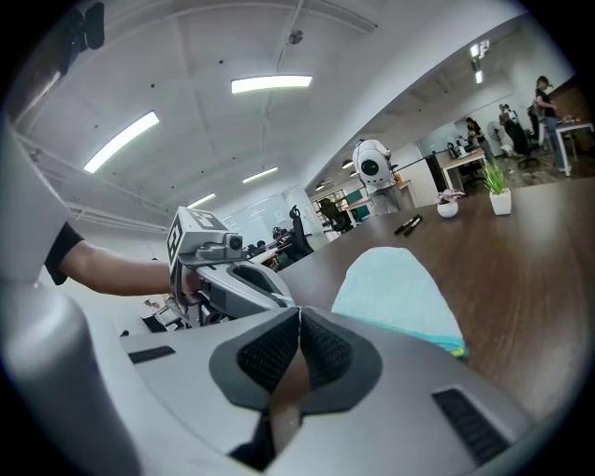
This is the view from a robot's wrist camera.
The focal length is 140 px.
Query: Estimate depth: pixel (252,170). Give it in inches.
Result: 197.7 in
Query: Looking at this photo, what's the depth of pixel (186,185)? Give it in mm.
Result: 3781 mm
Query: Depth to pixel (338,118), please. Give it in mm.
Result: 2652 mm
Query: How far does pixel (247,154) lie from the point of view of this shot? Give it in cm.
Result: 407.2 cm
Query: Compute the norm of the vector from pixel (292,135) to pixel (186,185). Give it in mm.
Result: 3815 mm
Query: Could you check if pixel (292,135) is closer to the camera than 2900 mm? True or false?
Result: false
